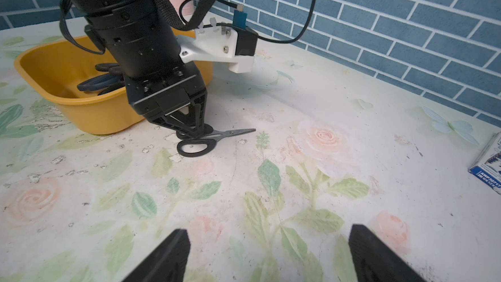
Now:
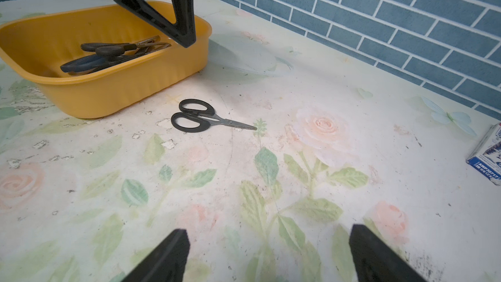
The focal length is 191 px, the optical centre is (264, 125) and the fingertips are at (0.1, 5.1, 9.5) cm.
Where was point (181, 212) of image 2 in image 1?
[188, 223]
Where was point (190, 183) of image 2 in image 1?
[197, 195]
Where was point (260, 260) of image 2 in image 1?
[263, 270]
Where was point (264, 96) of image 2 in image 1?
[266, 109]
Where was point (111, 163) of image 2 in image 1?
[122, 176]
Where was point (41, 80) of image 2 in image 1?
[59, 100]
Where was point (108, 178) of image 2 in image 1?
[120, 191]
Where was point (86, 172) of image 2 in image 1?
[99, 186]
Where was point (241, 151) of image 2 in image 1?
[245, 163]
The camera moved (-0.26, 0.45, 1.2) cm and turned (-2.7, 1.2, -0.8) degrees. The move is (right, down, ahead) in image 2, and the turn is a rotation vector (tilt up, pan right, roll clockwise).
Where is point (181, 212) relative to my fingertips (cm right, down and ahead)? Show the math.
Same point in image 1: (188, 223)
Lens distortion: small
Corrected for the turn = (188, 223) rotated by (2.7, -1.2, 0.8) degrees = (184, 212)
Disparity in x = 184 − 181 = 3 px, too small to triangulate
Depth ≈ 19.5 cm
Right of the camera ≈ -8.4 cm
Down from the camera ≈ 8.3 cm
From the fingertips = (right, down, depth) − fingertips = (-8.4, 8.3, 19.5) − (0.1, 5.1, 9.5) = (-8.5, 3.2, 10.0) cm
Between the fingers? no
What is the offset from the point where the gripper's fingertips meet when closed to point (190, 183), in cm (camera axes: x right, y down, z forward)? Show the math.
Same point in image 1: (197, 195)
Lens distortion: small
Corrected for the turn = (197, 195) rotated by (2.7, -1.2, 0.8) degrees = (193, 184)
Disparity in x = 193 − 190 = 3 px, too small to triangulate
Depth ≈ 21.7 cm
Right of the camera ≈ -8.3 cm
Down from the camera ≈ 6.1 cm
From the fingertips = (right, down, depth) − fingertips = (-8.3, 6.1, 21.7) − (0.1, 5.1, 9.5) = (-8.4, 1.0, 12.2) cm
Between the fingers? no
